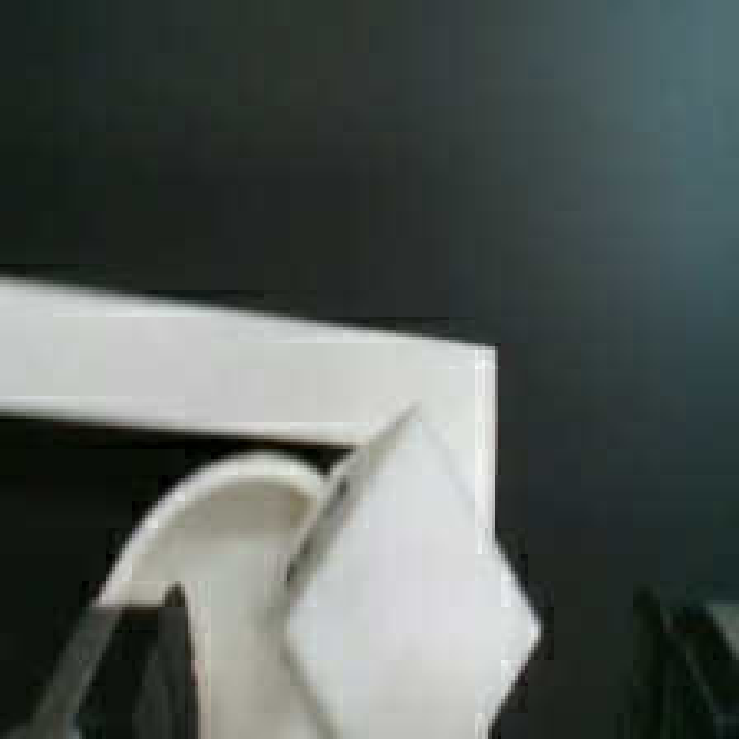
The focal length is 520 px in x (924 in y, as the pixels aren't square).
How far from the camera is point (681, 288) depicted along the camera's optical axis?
0.209 m

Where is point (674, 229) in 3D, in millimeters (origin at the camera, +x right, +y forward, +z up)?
(120, 209, 30)

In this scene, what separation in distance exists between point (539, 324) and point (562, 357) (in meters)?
0.012

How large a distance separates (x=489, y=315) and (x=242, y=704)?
0.381 ft

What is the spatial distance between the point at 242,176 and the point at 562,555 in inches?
5.60

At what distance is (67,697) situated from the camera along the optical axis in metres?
0.065

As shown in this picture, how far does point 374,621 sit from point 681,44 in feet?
0.641

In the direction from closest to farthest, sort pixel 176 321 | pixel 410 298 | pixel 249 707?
pixel 176 321
pixel 249 707
pixel 410 298

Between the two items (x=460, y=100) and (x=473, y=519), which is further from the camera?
(x=460, y=100)

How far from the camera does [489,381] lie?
0.544 feet

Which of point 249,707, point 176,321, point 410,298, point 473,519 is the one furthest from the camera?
point 410,298

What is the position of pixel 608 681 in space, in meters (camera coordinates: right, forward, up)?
(0.089, 0.200, -0.068)

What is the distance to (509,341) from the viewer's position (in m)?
0.197

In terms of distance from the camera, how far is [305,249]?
0.612 feet

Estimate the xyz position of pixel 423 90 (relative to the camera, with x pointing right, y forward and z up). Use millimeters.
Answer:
(18, 194, 57)

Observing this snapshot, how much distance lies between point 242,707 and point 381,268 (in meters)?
0.096

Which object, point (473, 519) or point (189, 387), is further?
point (189, 387)

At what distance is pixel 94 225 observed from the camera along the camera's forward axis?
0.578 feet

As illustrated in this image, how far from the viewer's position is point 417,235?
7.59 inches

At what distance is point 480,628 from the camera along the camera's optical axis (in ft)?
0.326

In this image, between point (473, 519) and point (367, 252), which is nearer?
point (473, 519)

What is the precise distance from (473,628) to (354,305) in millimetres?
101

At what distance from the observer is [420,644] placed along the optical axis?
0.321 feet
